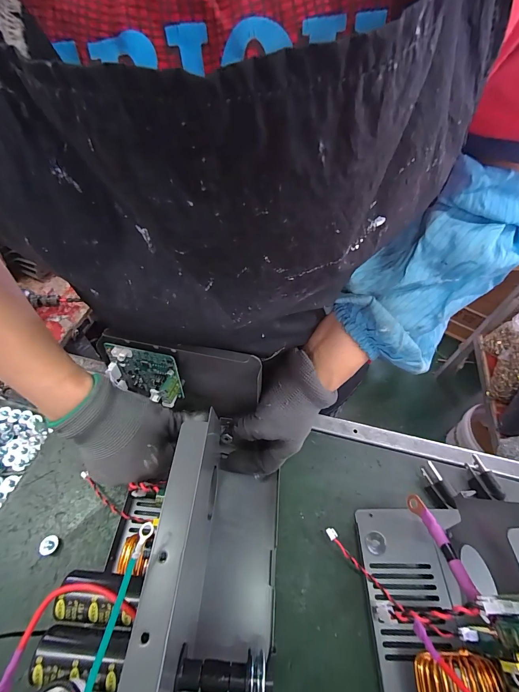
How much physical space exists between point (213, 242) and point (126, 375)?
25.3cm

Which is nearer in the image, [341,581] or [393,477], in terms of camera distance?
[341,581]

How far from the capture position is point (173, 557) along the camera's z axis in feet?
0.603

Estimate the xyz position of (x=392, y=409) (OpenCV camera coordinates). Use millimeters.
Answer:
(552, 262, 1301)

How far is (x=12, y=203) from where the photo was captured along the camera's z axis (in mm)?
132

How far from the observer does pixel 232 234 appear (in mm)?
93

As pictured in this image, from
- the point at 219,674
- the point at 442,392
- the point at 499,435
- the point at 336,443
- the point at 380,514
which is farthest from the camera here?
the point at 442,392

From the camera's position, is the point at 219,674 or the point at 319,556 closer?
the point at 219,674

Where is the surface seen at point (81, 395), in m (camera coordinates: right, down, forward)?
(-0.148, 0.041, 0.261)

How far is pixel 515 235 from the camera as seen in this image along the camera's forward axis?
0.740ft

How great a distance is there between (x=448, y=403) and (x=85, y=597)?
1.392m

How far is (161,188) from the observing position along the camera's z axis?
0.083 m

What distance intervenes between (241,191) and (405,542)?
1.186ft

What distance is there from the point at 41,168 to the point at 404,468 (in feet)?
1.333

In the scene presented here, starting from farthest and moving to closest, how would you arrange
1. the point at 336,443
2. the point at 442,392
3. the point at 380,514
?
the point at 442,392 → the point at 336,443 → the point at 380,514

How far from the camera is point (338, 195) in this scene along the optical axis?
0.280 feet

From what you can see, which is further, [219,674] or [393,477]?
[393,477]

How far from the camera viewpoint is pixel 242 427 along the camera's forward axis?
30.7 centimetres

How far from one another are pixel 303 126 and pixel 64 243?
124 mm

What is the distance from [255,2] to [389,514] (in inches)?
15.37

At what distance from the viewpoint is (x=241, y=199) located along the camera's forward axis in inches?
3.33

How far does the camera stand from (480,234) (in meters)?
0.211

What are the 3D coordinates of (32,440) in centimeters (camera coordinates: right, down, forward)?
(-31.7, 13.2, 43.9)
